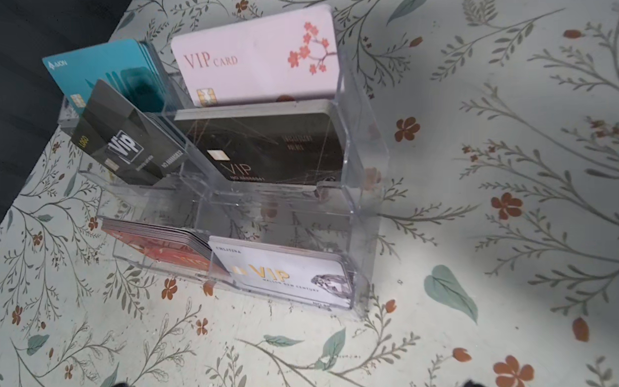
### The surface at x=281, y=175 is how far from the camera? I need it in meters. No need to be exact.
0.18 m.

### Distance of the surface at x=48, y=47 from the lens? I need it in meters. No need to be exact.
0.42 m.

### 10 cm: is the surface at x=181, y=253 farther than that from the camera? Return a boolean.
True

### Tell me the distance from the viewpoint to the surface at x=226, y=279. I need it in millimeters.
239 mm.

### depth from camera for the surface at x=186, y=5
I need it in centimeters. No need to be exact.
37 cm.

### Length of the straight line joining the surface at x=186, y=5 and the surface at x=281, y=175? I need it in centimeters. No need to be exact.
29 cm.

